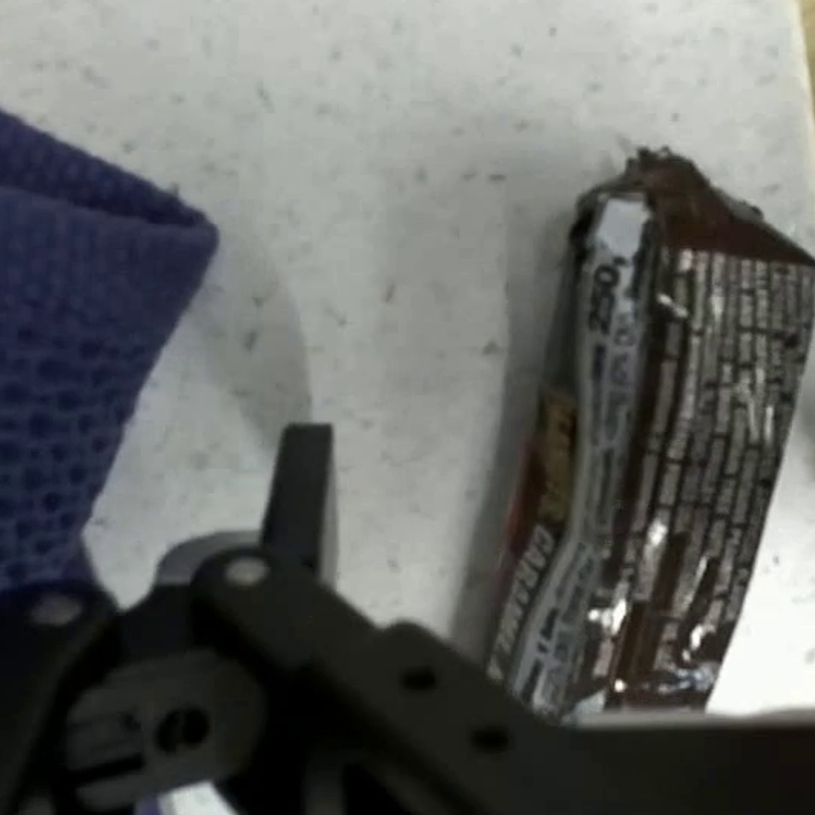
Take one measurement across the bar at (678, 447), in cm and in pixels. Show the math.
True size ≈ 3.2 cm
Opposite edges: (542, 420), (780, 468)
Size in pixels = √((780 - 542)² + (468 - 420)²) = 243 px
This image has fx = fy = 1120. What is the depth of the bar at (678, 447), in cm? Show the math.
Depth = focal length · true size / size in pixels = 1120 · 3.2 / 243 = 14.7 cm
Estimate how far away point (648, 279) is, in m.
0.140
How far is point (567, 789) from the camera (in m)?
0.078
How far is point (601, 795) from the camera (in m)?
0.077
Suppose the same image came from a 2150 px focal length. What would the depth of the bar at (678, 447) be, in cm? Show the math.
Depth = focal length · true size / size in pixels = 2150 · 3.2 / 243 = 28.3 cm
